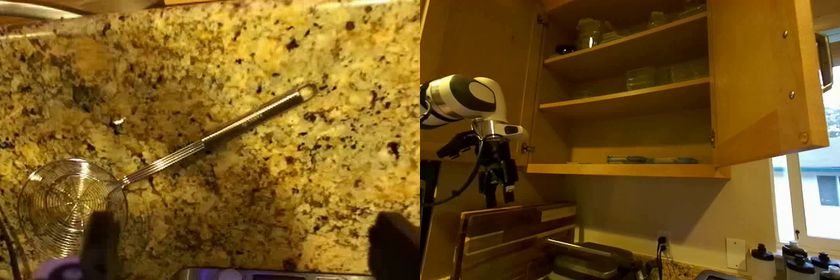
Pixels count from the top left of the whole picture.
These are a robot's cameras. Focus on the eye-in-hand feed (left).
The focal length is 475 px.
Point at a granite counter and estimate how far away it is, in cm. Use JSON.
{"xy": [387, 56], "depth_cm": 48.1}
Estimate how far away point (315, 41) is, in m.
0.489
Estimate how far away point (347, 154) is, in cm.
53.8
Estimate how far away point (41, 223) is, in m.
0.691
